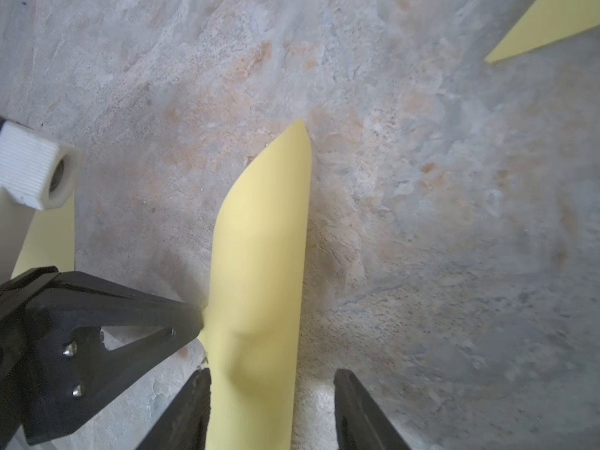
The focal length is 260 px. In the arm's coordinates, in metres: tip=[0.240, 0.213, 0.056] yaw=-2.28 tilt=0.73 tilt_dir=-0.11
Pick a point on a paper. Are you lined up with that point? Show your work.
Paper: pixel (253, 311)
Spot straight below the gripper: (313, 346)
Error right in the image: about -0.021 m
Error up in the image: about 0.019 m
Image right, in the arm's axes = (cos(yaw), sin(yaw)) = (cos(-2.28), sin(-2.28)) = (-0.651, -0.759)
Image up, in the arm's axes = (-sin(yaw), cos(yaw)) = (0.759, -0.651)
Move = error right * image right + error up * image up = -0.021 * (-0.651, -0.759) + 0.019 * (0.759, -0.651) = (0.028, 0.004) m
New position = tip + move = (0.240, 0.213) + (0.028, 0.004) = (0.268, 0.217) m
Distance to move = sqrt(0.028^2 + 0.004^2) = 0.028 m
Lined up (within 0.02 m)? 0.028 >= 0.02, so no
